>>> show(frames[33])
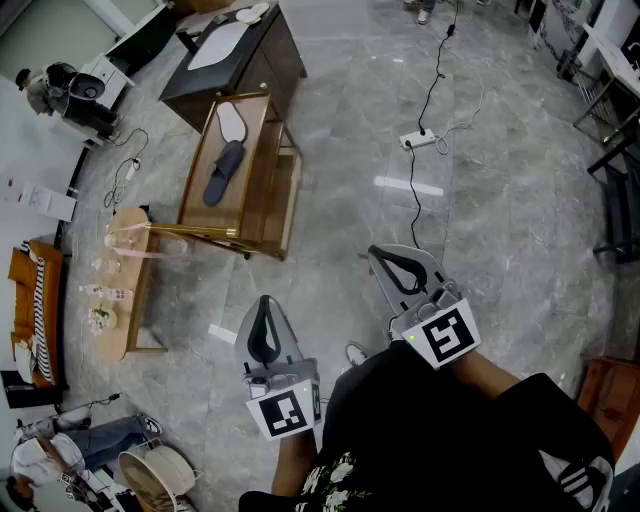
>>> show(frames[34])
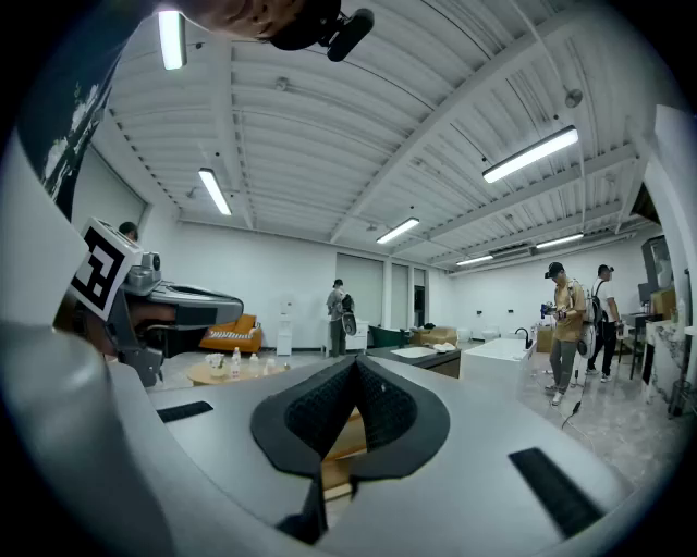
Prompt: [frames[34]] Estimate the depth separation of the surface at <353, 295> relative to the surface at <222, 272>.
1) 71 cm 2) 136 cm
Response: 2) 136 cm

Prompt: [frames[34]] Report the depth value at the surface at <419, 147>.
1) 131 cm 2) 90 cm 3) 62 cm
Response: 1) 131 cm

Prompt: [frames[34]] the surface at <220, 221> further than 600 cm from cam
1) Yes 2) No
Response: 2) No

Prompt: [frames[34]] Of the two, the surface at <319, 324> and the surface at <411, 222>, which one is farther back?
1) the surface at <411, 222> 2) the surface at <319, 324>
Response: 2) the surface at <319, 324>

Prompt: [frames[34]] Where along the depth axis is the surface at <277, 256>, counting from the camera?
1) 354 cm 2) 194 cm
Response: 1) 354 cm

